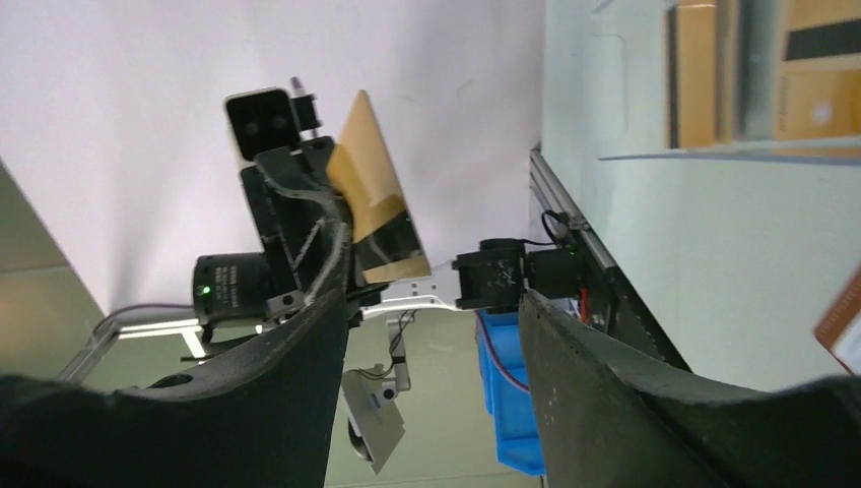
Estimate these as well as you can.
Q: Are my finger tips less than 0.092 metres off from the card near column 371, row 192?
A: yes
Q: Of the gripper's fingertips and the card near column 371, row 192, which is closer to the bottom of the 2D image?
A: the gripper's fingertips
